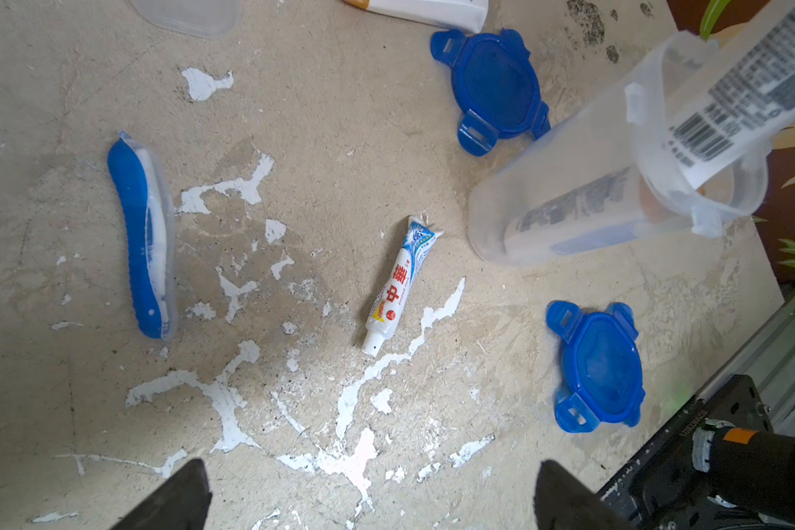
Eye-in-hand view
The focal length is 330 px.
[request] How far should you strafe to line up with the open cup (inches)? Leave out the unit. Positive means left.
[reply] -4.3
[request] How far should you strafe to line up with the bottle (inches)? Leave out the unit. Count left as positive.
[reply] -5.4
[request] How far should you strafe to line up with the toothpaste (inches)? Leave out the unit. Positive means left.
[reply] -0.8
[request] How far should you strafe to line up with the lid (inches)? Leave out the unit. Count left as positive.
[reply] -4.0
